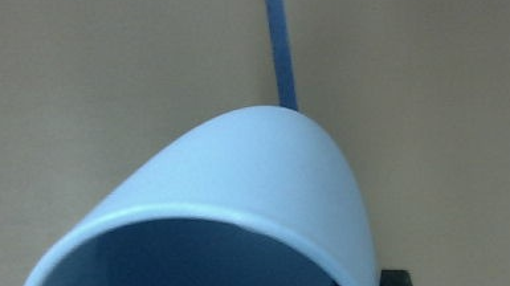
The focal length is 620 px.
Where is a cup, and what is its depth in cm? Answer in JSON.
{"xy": [216, 253], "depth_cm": 20.3}
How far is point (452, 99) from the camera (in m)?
0.355
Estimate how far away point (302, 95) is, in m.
0.344
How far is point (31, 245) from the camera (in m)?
0.337
